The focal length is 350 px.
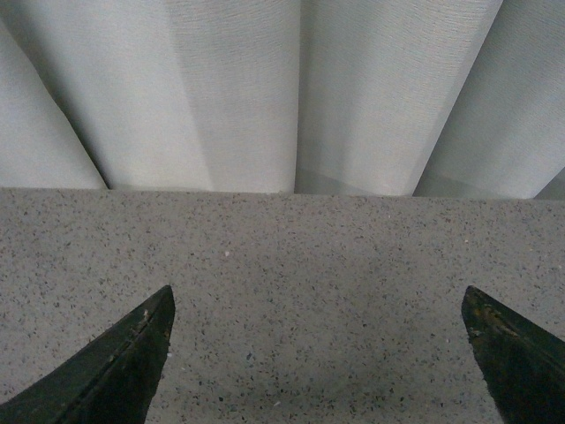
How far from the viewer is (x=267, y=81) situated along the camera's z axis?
21.4cm

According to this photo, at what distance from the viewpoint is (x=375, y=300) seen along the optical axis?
249mm

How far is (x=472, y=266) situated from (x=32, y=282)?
329 mm

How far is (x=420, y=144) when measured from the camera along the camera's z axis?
0.257 meters

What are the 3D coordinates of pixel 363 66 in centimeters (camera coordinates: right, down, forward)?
(5.2, -9.6, 22.5)

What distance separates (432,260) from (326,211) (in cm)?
9.0

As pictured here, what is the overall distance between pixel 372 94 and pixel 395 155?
0.180 ft

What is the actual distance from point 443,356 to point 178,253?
0.654 ft

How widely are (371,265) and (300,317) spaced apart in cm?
6.7

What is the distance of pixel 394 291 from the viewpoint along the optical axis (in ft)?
0.831

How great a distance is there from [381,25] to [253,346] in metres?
0.212

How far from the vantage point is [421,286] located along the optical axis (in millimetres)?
255

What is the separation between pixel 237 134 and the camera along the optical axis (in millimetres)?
245

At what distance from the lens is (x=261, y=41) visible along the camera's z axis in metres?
0.191

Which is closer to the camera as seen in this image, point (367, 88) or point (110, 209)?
point (367, 88)

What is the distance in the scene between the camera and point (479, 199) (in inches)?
11.88

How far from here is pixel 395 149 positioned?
265 millimetres

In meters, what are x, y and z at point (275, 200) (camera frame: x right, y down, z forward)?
(-0.006, -0.013, 0.298)

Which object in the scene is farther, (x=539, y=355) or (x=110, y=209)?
(x=110, y=209)

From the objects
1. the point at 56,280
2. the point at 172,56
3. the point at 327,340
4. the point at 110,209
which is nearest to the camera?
the point at 172,56

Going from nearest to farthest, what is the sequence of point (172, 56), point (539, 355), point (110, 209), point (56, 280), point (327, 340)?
point (539, 355)
point (172, 56)
point (327, 340)
point (56, 280)
point (110, 209)

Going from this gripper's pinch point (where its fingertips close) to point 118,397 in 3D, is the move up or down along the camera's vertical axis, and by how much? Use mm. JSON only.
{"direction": "down", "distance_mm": 17}

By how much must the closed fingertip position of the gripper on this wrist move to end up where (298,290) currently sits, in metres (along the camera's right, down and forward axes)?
(0.003, 0.031, 0.153)

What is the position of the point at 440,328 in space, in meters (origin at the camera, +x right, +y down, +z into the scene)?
(0.108, 0.076, 0.238)

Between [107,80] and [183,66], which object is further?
[107,80]

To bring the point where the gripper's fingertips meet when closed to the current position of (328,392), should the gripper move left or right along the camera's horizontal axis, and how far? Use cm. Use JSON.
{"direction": "right", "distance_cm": 2.0}

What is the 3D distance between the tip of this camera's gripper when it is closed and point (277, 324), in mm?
148
